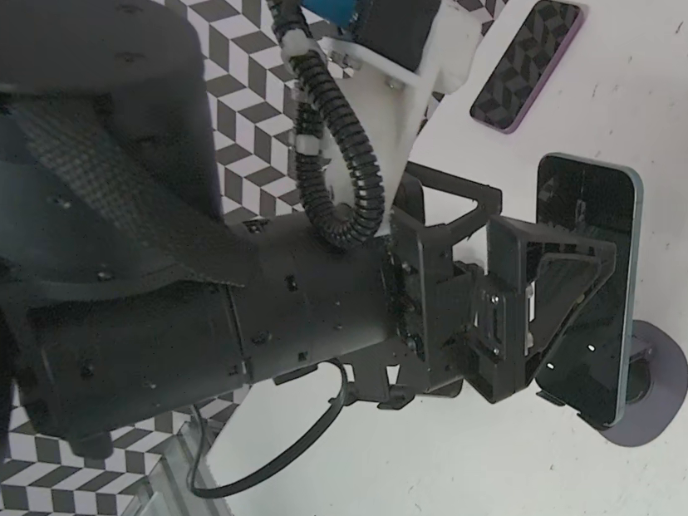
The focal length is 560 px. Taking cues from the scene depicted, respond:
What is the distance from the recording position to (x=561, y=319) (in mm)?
243

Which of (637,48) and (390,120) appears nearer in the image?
(390,120)

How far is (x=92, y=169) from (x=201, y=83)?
0.112ft

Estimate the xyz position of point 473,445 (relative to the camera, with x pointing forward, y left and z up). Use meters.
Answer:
(0.439, -0.102, -0.142)

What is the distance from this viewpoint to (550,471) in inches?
15.01

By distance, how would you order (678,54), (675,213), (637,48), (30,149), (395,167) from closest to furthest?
(30,149)
(395,167)
(675,213)
(678,54)
(637,48)

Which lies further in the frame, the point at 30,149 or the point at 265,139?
the point at 265,139

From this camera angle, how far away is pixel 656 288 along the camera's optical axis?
36.5 cm

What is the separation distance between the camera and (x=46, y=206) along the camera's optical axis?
0.566 ft

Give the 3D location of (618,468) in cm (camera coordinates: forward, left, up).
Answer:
(34.3, -18.1, -13.7)

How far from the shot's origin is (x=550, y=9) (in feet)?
1.805

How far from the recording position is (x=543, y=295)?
0.236 metres

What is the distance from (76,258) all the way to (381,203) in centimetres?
8.4

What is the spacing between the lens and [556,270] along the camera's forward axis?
0.766 ft

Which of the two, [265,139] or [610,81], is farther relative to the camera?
[265,139]

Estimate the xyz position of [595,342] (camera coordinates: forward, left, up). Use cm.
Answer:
(29.3, -14.0, -4.7)

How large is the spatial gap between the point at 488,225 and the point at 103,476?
0.642 meters

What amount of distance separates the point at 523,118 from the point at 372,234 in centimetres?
36.6

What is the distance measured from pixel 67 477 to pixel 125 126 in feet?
2.114

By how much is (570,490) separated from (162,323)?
0.954 ft

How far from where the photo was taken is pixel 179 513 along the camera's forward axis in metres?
0.685

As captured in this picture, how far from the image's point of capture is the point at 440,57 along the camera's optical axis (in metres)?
0.217

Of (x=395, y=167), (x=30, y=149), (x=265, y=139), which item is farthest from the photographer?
(x=265, y=139)
